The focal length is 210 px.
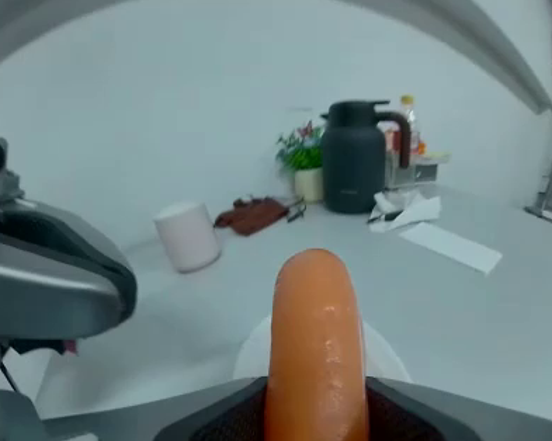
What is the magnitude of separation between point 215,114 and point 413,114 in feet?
1.487

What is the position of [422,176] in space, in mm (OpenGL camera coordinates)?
(453, 162, -586)

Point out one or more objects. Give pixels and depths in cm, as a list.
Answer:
- sausage (315, 327): 8.6 cm

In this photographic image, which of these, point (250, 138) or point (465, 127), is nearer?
point (250, 138)

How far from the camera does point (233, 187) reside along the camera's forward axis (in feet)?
1.874

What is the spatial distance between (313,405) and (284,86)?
2.059ft

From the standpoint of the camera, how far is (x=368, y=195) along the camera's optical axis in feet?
1.312

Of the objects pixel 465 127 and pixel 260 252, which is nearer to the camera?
pixel 260 252

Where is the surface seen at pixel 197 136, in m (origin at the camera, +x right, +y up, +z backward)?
(-0.188, 0.200, -0.507)

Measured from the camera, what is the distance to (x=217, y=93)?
0.489m

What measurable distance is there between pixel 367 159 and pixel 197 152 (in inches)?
15.13

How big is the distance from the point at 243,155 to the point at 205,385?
1.677ft

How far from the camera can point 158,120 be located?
1.526 feet

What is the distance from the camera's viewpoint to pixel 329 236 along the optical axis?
0.350 metres

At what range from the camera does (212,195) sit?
0.559 m

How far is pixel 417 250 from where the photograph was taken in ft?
0.860

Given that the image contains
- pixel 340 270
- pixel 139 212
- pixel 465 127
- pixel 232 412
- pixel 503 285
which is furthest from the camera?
pixel 465 127

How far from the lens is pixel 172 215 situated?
29.7 cm
